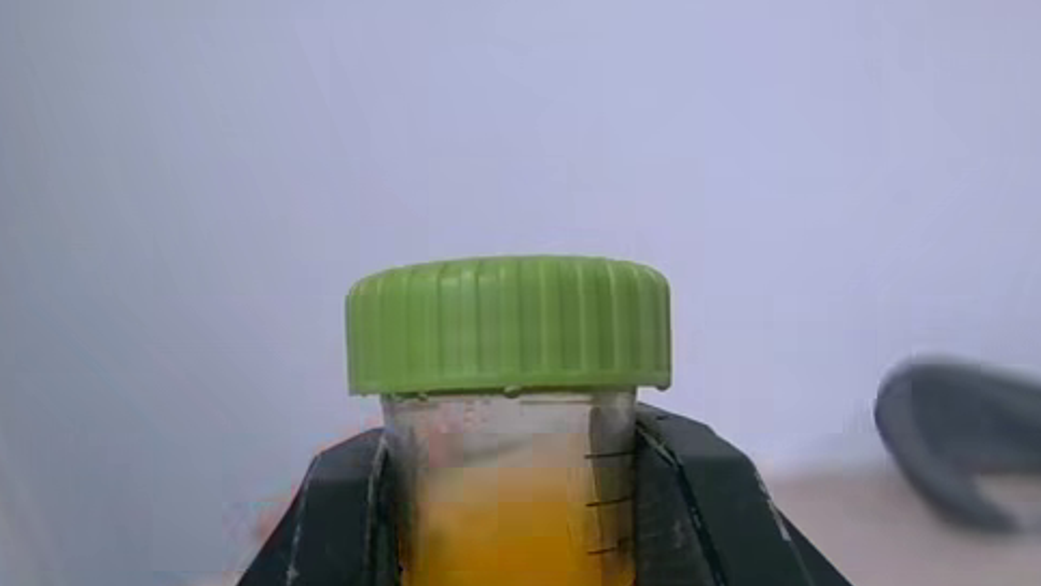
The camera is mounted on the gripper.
What would you say the width of the green cap at column 537, row 322 is? A rough figure will do.
12 mm
How big is the green cap at column 537, row 322 along its longest side?
1) 17 mm
2) 9 mm
3) 32 mm
3)
Where along the depth axis is the green cap at column 537, row 322, counting from the camera?
1) 77 mm
2) 122 mm
1)
